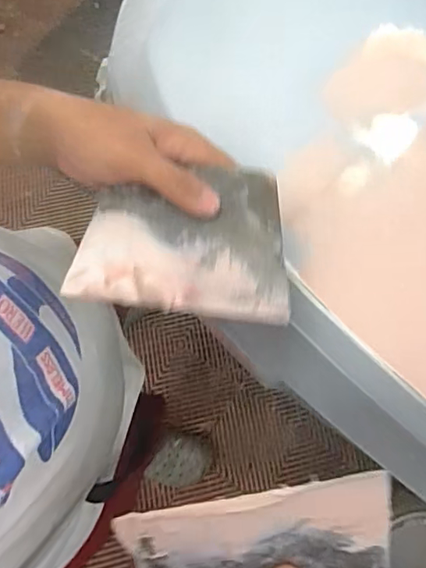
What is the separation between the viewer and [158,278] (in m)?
0.325

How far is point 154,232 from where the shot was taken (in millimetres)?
332

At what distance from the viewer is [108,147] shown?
305 millimetres

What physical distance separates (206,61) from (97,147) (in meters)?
0.223

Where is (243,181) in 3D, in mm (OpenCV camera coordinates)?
(23, -77, 334)

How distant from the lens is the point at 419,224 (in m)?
0.372

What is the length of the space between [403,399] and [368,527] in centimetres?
10.6

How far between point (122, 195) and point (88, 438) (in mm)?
207

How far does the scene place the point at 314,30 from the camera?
16.60 inches

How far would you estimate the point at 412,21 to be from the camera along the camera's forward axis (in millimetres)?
401

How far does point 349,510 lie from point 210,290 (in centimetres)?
14.0

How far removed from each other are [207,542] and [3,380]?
6.15 inches

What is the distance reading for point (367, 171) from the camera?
14.82 inches

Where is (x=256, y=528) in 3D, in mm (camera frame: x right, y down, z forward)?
(26, 121, 295)

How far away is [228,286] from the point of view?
0.323 m

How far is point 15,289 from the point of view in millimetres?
369

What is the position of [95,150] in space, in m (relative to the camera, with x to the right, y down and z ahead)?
(-0.076, -0.091, 0.308)
